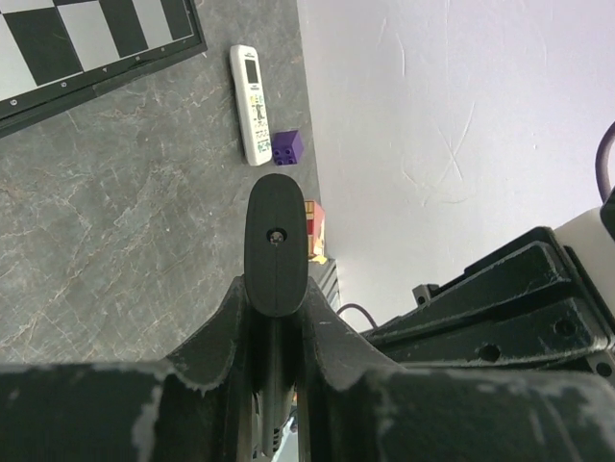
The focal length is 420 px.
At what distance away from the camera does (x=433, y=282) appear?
32.65 inches

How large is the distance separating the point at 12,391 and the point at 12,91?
22.2 cm

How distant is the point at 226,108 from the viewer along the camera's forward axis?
450 millimetres

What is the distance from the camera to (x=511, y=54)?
67.2 centimetres

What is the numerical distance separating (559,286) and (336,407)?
0.185 metres

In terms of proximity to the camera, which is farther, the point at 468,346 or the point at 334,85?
the point at 334,85

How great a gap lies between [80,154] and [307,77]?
22.37 inches

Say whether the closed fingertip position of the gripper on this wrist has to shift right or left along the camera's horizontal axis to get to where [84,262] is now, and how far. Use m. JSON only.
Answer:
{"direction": "left", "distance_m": 0.135}

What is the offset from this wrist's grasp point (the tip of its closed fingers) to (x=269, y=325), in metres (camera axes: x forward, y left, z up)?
(-0.053, -0.002, -0.003)

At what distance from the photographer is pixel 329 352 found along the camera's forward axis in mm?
82

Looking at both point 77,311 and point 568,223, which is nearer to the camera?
point 568,223

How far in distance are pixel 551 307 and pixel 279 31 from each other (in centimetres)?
55.4

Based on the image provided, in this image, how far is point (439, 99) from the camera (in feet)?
2.362

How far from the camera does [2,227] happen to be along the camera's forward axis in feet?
0.690

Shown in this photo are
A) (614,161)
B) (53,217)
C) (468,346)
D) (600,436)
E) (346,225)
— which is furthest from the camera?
(346,225)

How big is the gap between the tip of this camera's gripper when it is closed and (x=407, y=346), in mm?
91

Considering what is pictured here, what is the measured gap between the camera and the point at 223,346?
0.084 metres

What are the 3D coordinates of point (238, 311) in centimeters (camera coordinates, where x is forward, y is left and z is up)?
(10.6, 1.8, -2.1)

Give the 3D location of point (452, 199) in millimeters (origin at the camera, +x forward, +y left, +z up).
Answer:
(768, -261, 57)

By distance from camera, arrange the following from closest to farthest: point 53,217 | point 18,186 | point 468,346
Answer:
point 468,346 < point 18,186 < point 53,217

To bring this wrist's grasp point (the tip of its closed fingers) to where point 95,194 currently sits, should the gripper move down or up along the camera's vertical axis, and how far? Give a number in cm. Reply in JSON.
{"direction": "up", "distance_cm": 4.3}

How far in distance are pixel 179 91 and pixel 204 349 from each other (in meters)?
0.334

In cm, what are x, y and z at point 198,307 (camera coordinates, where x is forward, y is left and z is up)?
(38.6, 10.3, -7.2)

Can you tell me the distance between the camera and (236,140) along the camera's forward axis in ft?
1.544

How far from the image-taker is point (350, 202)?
82.2 cm

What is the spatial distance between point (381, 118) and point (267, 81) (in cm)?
26.6
